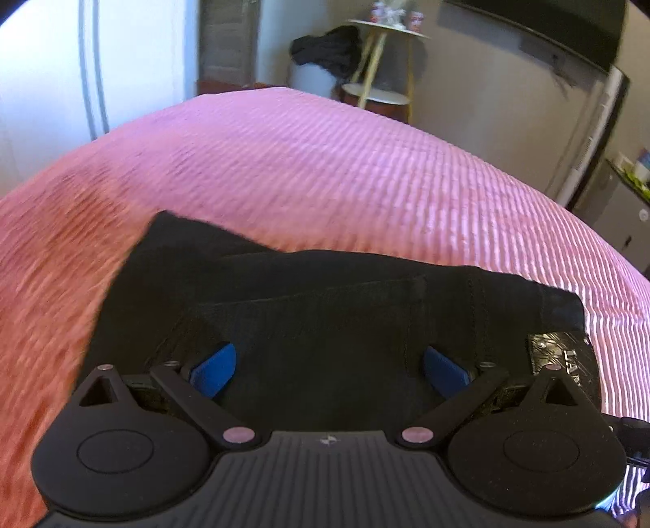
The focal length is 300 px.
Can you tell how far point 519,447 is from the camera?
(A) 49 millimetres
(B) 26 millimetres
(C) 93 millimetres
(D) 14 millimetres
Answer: A
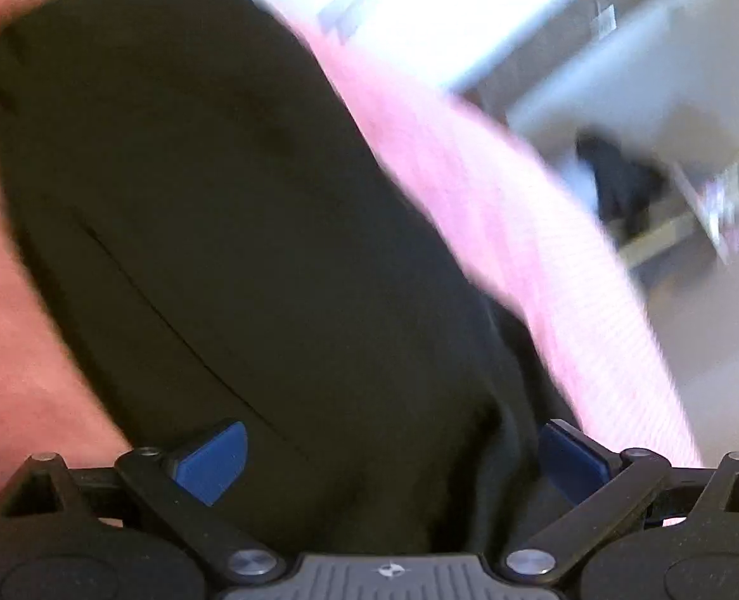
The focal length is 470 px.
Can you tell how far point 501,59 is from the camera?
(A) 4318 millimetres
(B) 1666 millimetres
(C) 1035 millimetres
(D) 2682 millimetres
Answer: D
